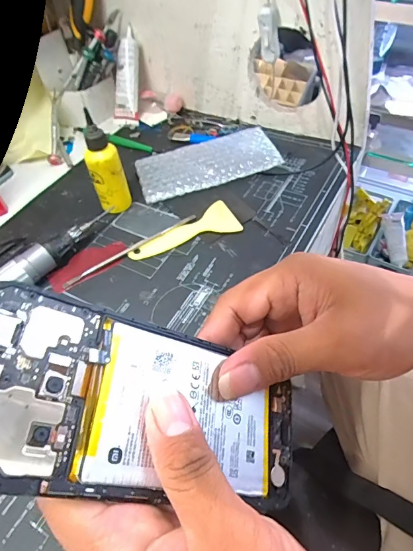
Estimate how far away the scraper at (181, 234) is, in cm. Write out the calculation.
Opposite edges: (127, 255), (241, 223)
Real span across the view: about 13.1 cm
Span in pixels = sqrt((241 - 127)^2 + (255 - 223)^2) = 118 px
Focal length: about 390 px
Depth = focal length * real span / span in pixels = 390 * 13.1 / 118 = 43.3 cm
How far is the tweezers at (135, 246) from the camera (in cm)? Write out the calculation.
Opposite edges: (63, 288), (193, 215)
Real span across the view: about 16.1 cm
Span in pixels = sqrt((193 - 63)^2 + (288 - 215)^2) = 149 px
Depth = focal length * real span / span in pixels = 390 * 16.1 / 149 = 42.1 cm
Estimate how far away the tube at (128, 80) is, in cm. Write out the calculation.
Opposite edges: (128, 24), (126, 122)
Real span across the view: about 14.5 cm
Span in pixels = sqrt((128 - 126)^2 + (122 - 24)^2) = 98 px
Depth = focal length * real span / span in pixels = 390 * 14.5 / 98 = 57.7 cm
